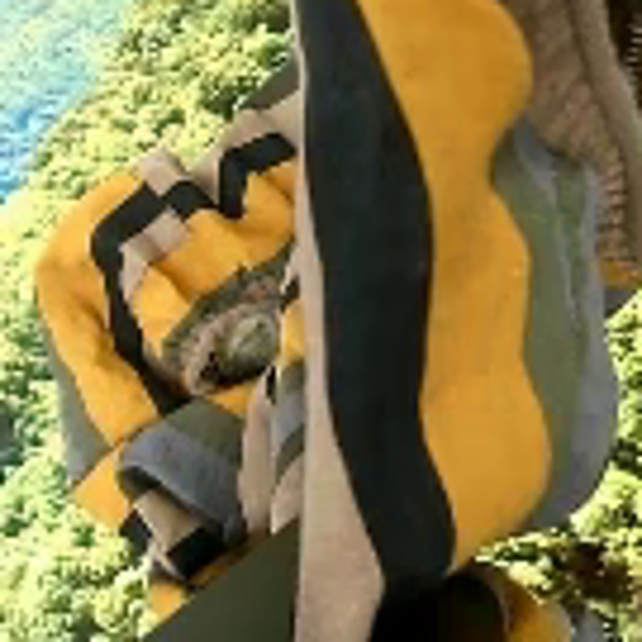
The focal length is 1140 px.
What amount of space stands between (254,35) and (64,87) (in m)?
0.10

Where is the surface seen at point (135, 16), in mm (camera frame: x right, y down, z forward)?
(-93, -153, 579)

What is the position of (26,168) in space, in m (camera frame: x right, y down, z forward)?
(-0.148, -0.076, 0.572)

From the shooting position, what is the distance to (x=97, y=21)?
0.58 m

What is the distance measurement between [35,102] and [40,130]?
0.053 ft

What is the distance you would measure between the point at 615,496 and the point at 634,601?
44mm

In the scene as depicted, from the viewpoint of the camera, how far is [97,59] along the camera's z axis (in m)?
0.58

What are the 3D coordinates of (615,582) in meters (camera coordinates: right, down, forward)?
(0.124, 0.110, 0.477)

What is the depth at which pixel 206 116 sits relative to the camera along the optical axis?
0.55 metres

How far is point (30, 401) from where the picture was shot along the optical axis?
21.39 inches

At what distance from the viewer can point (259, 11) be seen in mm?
560

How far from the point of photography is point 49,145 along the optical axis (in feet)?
1.88

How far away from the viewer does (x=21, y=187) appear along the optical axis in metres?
0.57

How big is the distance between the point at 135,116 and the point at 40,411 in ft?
0.50

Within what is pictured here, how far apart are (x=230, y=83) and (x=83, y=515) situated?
0.712ft

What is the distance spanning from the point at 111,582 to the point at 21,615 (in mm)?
46

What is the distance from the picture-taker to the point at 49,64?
58.3cm

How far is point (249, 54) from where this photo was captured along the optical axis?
554mm
